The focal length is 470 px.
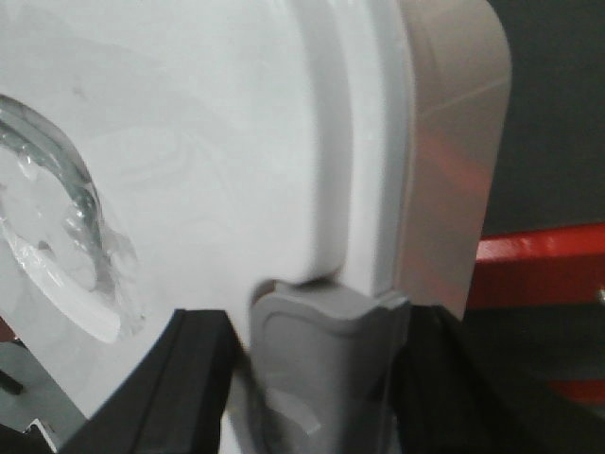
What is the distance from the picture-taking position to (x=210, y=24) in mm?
88

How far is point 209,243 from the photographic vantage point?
0.382ft

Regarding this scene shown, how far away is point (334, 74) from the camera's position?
80 mm

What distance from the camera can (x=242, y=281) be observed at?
111mm

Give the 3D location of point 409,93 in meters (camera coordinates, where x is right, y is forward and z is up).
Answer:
(0.018, 0.080, 0.020)

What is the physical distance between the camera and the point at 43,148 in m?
0.15

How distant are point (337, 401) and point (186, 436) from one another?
0.123ft

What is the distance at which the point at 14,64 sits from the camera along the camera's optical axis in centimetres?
14.6

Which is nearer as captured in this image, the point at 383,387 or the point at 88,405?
the point at 383,387

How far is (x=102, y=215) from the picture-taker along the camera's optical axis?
0.498 ft

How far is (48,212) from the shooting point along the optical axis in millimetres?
167

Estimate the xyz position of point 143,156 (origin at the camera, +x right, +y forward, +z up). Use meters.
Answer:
(-0.041, 0.123, 0.014)

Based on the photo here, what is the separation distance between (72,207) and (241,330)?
78mm

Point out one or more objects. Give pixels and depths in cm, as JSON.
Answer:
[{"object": "white bin", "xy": [216, 141], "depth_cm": 10.1}]

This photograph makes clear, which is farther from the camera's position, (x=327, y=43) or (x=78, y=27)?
(x=78, y=27)

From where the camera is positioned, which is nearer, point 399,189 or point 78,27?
point 399,189

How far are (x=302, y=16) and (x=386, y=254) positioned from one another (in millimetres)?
46

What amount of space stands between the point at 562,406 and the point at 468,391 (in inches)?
0.58
